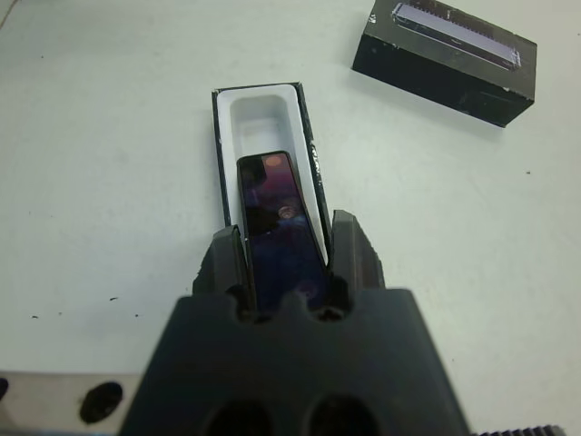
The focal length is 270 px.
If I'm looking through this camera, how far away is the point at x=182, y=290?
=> 0.14 m.
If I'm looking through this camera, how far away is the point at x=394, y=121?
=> 0.17 m.
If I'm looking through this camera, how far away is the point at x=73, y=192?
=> 0.14 m.
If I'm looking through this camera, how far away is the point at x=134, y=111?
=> 0.16 m.
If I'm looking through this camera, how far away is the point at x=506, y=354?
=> 0.14 m.
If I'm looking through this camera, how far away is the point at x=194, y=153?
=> 0.15 m.
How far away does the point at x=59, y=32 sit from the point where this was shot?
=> 0.17 m.
